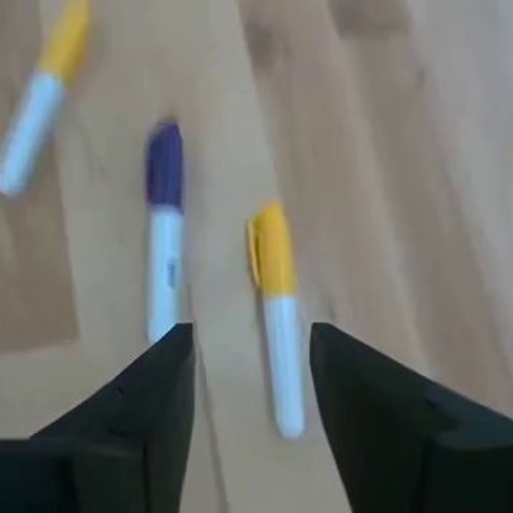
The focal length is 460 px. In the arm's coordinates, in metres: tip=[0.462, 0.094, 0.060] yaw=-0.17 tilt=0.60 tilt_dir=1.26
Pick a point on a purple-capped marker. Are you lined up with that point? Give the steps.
Purple-capped marker: at (164, 244)
Spot straight below the gripper: (219, 349)
Error right in the image ≈ -0.022 m
Error up in the image ≈ 0.038 m
Image right, in the arm's axes = (cos(yaw), sin(yaw)) = (cos(-0.17), sin(-0.17)) = (0.986, -0.169)
Image up, in the arm's axes = (-sin(yaw), cos(yaw)) = (0.169, 0.986)
Move = error right × image right + error up × image up = -0.022 × (0.986, -0.169) + 0.038 × (0.169, 0.986) = (-0.015, 0.041) m
Target = tip + move = (0.462, 0.094) + (-0.015, 0.041) = (0.447, 0.135) m
Length of the move = √((-0.015)² + 0.041²) = 0.044 m
Lined up (within 0.02 m)? 0.044 ≥ 0.02, so no
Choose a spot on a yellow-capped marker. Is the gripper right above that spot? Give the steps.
Yellow-capped marker: at (277, 321)
Spot straight below the gripper: (219, 349)
Error right in the image ≈ 0.021 m
Error up in the image ≈ 0.010 m
Image right, in the arm's axes = (cos(yaw), sin(yaw)) = (cos(-0.17), sin(-0.17)) = (0.986, -0.169)
Image up, in the arm's axes = (-sin(yaw), cos(yaw)) = (0.169, 0.986)
Move = error right × image right + error up × image up = 0.021 × (0.986, -0.169) + 0.010 × (0.169, 0.986) = (0.022, 0.006) m
Target = tip + move = (0.462, 0.094) + (0.022, 0.006) = (0.484, 0.100) m
Length of the move = √(0.022² + 0.006²) = 0.023 m
Lined up (within 0.02 m)? 0.023 ≥ 0.02, so no
